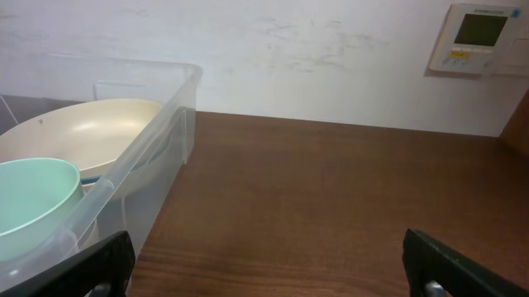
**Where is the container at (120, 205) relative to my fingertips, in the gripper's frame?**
left by 11.8 centimetres; down by 6.4 centimetres; forward by 10.8 centimetres

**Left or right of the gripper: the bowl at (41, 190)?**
left

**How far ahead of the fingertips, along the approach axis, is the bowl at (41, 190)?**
~8.8 centimetres

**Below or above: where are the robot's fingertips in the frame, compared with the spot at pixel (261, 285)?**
above

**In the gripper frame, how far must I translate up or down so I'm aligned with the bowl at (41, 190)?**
down by 3.7 centimetres

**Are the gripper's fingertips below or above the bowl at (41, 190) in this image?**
below

